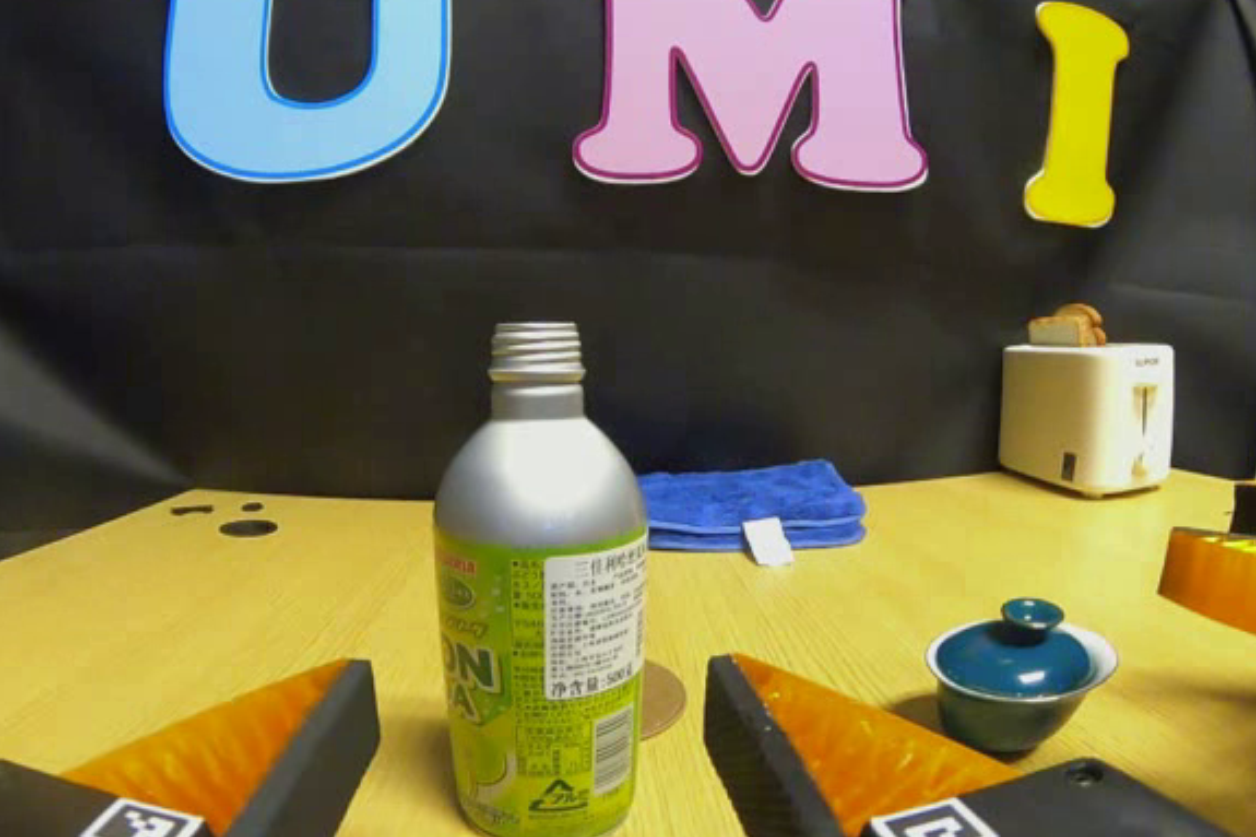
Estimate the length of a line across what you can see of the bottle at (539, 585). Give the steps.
Physical size ≈ 5.8 cm
Edges: (437, 585), (643, 585)
Size in pixels = 643 - 437 = 206 px
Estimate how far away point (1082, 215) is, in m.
0.632
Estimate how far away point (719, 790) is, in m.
0.214
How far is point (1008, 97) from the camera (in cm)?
60.8
